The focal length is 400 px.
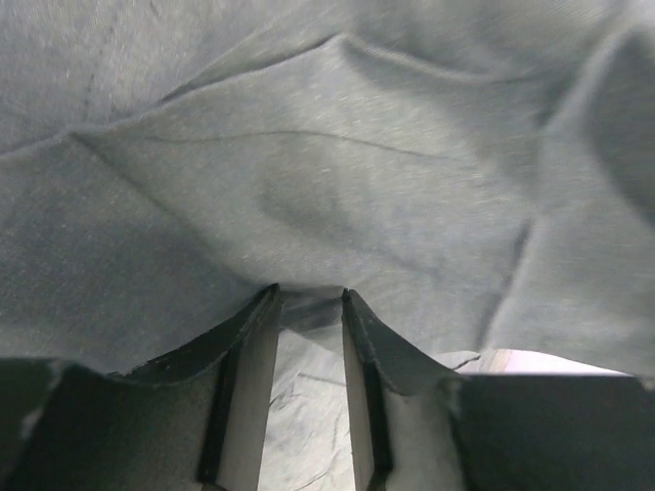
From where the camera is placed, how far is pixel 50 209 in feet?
0.309

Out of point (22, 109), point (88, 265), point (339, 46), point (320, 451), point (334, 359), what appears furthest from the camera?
point (320, 451)

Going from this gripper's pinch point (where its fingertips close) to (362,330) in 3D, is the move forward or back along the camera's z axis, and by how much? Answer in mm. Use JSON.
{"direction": "back", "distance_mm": 49}

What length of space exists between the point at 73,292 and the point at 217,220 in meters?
0.048

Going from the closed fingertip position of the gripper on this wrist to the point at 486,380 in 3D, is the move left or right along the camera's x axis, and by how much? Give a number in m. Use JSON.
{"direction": "right", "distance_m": 0.019}

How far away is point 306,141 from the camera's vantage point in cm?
16.0

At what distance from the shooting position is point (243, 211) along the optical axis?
144 millimetres

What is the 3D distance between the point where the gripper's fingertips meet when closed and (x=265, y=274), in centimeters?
2.2

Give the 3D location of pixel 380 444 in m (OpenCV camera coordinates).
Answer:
(0.008, 0.028, 0.056)

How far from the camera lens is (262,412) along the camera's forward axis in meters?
0.114

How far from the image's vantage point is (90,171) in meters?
0.098

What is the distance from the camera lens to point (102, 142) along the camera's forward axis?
3.88 inches

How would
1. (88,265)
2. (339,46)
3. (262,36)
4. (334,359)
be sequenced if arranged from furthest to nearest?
(334,359), (339,46), (262,36), (88,265)

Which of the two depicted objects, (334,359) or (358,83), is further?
(334,359)

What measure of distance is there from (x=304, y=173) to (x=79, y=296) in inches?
3.57

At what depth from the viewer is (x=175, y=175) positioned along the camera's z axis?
11.9cm

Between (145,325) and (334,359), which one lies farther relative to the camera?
(334,359)

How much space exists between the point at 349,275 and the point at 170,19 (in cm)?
13.2

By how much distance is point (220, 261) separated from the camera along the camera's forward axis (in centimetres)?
14.1

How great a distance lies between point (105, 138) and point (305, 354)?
0.448ft

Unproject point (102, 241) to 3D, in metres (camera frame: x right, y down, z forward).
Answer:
(-0.059, -0.002, 0.106)

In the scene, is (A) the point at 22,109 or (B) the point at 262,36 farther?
(B) the point at 262,36

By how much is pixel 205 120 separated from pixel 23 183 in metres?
0.052

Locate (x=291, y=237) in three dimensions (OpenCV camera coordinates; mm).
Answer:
(-14, -4, 165)

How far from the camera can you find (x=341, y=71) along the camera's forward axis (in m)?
0.160

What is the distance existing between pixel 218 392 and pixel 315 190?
11.4 centimetres

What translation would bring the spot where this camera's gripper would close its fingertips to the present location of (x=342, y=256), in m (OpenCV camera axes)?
(0.014, -0.014, 0.042)
